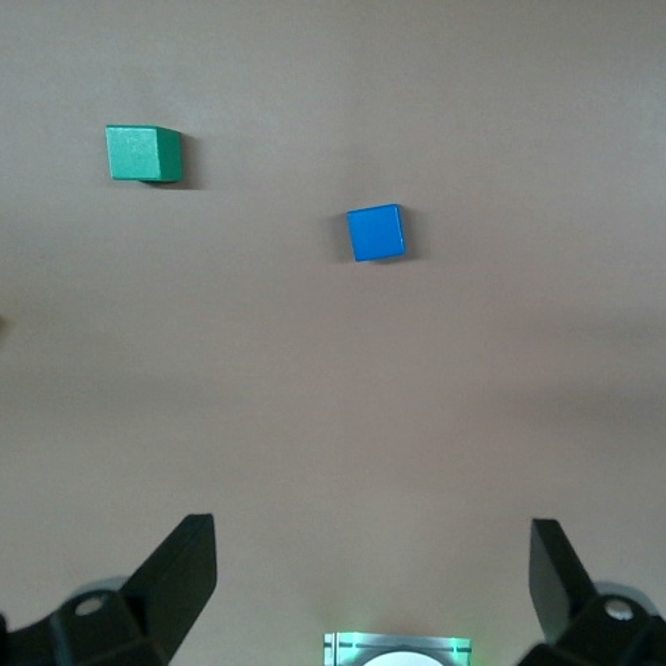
gap fingertips the blue block at <375, 228>: 39 cm
